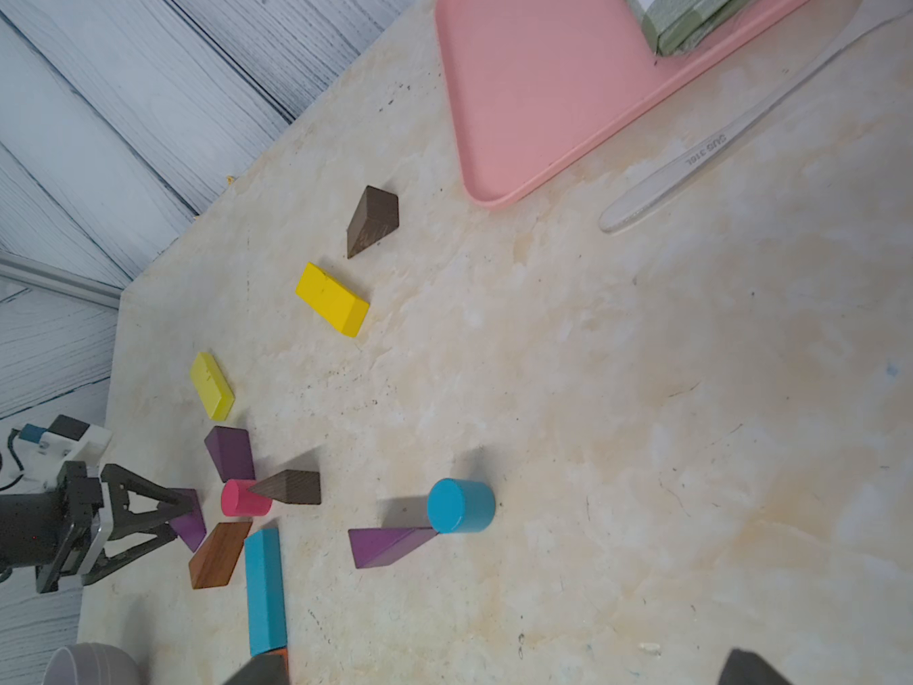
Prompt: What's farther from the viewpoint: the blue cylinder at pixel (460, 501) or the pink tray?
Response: the pink tray

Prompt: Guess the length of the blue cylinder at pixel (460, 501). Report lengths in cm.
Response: around 3.9cm

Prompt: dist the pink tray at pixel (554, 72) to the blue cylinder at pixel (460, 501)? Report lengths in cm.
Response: around 26.0cm

